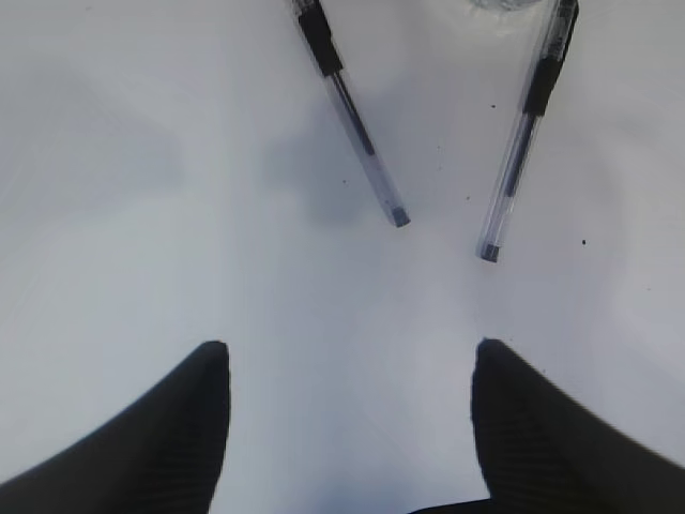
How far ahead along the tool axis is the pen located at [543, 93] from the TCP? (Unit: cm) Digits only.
19.5
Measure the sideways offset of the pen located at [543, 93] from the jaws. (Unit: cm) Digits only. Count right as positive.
+10.4
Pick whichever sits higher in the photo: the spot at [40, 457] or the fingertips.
the fingertips
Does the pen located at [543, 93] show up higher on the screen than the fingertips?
yes
